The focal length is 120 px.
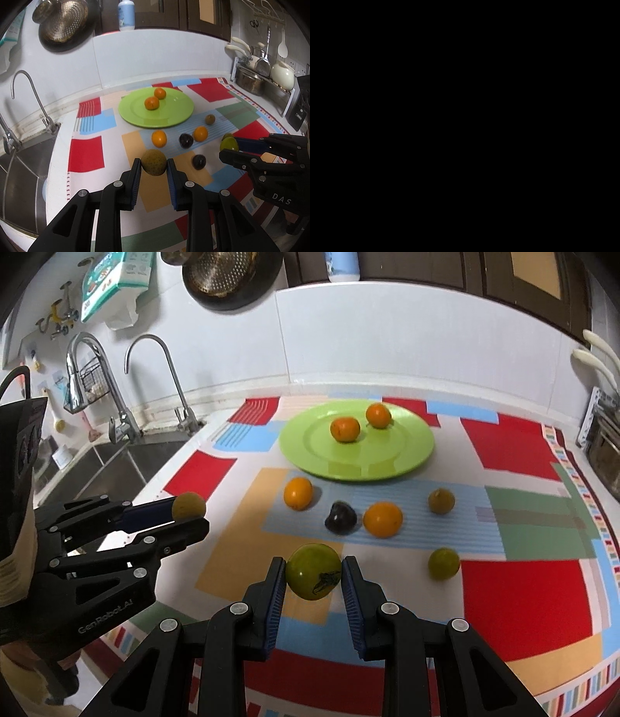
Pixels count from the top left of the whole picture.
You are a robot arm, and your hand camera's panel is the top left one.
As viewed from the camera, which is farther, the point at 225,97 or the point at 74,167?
the point at 225,97

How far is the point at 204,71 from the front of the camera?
50.4 cm

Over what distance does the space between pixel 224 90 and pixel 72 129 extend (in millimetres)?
622

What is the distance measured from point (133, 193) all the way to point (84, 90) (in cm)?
43.5

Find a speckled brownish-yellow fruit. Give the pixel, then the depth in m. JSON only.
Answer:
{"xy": [154, 162], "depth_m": 0.109}

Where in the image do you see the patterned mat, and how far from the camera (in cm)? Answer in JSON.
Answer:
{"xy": [86, 153], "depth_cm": 23.1}

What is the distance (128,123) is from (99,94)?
201mm

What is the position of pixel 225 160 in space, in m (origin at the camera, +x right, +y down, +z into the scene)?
(0.086, 0.034, 0.120)

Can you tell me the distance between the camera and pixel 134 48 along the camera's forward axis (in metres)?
0.344

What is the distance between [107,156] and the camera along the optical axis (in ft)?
0.752

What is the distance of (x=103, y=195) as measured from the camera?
2.59 inches

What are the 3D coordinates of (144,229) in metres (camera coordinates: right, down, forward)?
(-0.014, 0.143, 0.130)

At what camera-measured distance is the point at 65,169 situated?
20.1cm

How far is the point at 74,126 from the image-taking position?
0.285 metres

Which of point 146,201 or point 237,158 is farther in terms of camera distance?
point 146,201

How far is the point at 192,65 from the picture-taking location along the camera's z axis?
0.470 meters

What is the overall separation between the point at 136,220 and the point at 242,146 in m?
0.185

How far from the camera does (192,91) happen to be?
435mm

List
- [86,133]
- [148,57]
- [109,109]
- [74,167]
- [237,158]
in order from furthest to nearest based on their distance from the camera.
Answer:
[148,57] > [109,109] > [86,133] > [74,167] > [237,158]
